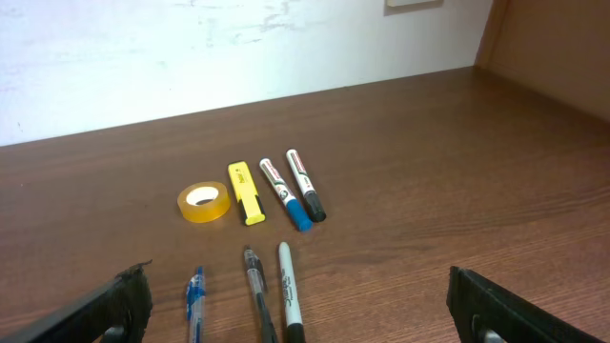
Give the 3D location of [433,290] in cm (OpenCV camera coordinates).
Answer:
(11.2, 10.2, 26.2)

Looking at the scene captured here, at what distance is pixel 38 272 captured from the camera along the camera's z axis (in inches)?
12.16

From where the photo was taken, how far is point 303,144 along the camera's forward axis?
471 millimetres

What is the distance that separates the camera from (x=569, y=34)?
1.646 feet

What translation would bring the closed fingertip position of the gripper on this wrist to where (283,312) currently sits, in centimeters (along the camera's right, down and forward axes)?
(-1.5, 8.3, 16.0)

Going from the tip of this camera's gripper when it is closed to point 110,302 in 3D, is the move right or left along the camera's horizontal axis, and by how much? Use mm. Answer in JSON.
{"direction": "left", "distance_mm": 46}

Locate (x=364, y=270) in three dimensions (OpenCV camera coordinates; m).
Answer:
(0.057, 0.091, 0.283)

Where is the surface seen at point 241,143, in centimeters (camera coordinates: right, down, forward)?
(-9.5, -4.3, 48.8)

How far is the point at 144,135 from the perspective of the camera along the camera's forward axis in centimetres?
53.6

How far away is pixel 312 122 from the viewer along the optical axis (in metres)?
0.528

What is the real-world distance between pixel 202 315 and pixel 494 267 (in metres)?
0.257

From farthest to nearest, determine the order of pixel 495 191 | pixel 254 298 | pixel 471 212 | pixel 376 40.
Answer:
pixel 376 40 → pixel 495 191 → pixel 471 212 → pixel 254 298

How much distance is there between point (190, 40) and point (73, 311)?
21.13 inches

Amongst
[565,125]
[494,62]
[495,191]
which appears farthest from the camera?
[494,62]

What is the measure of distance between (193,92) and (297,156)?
0.918 feet

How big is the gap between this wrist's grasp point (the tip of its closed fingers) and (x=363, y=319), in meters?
0.180

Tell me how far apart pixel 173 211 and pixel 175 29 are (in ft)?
1.042

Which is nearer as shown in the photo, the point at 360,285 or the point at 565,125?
the point at 360,285

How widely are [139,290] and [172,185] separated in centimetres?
34.8

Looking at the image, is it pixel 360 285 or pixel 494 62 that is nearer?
pixel 360 285

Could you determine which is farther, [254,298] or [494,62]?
[494,62]

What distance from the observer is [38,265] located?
317 mm

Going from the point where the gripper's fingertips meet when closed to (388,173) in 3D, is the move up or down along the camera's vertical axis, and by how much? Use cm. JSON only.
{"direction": "up", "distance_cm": 3.0}

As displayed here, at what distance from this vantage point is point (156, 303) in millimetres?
271

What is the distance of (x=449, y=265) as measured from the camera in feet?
0.918

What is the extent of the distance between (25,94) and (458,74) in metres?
0.811

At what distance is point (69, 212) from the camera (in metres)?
0.382
